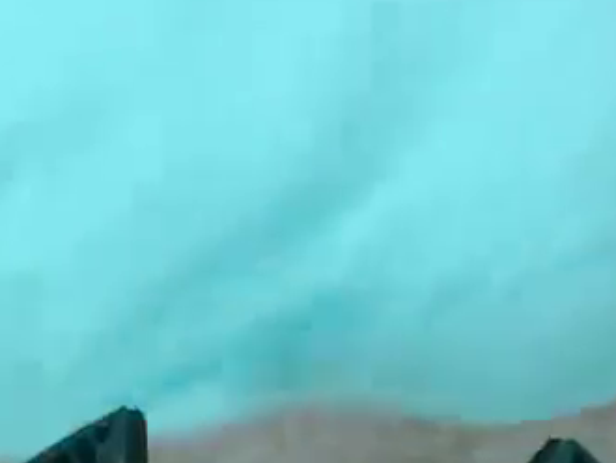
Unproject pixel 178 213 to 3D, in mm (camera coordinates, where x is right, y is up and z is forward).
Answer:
(-26, 4, 168)

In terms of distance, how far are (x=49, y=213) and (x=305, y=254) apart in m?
0.05

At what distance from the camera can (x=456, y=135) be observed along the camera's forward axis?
0.565 feet

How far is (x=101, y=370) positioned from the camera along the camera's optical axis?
0.18 meters

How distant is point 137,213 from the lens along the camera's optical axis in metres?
0.17

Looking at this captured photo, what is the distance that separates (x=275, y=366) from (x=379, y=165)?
4.9cm

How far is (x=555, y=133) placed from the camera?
176 millimetres

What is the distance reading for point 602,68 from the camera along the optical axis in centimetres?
17.2

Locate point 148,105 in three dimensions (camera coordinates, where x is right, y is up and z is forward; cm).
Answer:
(-3.0, 2.4, 15.9)

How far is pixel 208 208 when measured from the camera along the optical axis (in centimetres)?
16.9

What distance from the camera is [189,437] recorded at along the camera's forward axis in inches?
7.41

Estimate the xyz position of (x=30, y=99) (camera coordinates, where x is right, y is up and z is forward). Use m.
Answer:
(-0.052, 0.025, 0.156)

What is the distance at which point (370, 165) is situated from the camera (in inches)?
6.76

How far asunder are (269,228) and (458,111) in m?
0.04

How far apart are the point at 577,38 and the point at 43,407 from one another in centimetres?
13.0

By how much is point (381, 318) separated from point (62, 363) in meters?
0.07

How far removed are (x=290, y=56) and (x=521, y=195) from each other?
5.5 cm

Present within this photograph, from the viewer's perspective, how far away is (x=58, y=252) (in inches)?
6.58
